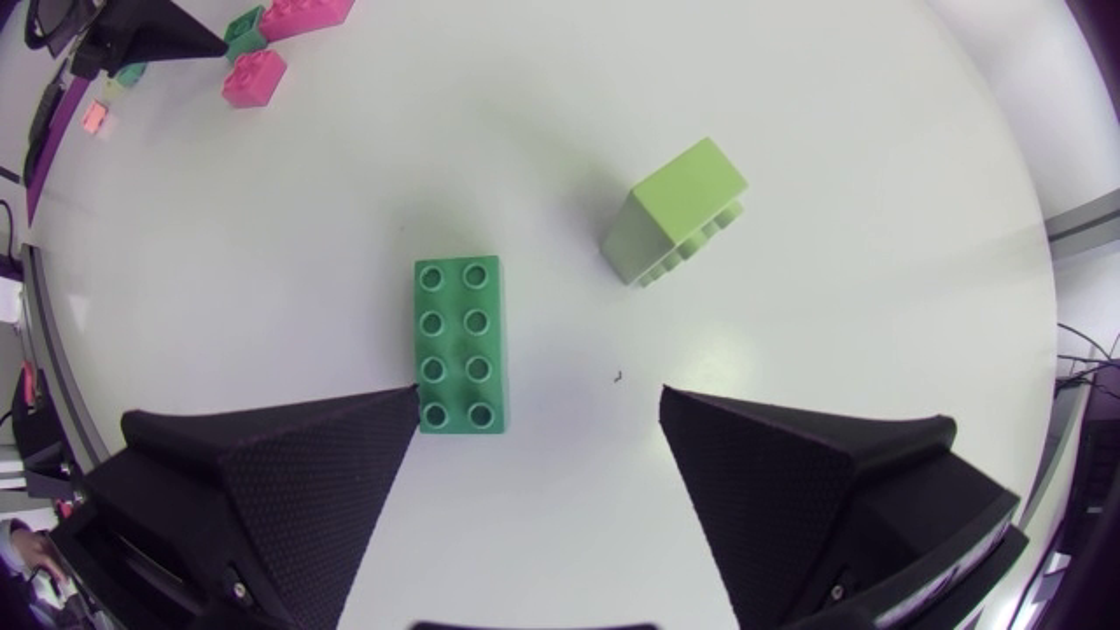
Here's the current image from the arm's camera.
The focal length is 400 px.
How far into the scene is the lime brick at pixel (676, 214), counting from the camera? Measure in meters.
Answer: 0.097 m
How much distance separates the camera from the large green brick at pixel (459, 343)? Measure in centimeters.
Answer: 13.4 cm
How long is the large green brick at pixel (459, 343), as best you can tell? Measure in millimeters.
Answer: 61 mm
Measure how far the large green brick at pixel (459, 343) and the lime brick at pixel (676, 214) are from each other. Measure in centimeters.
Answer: 8.2 cm
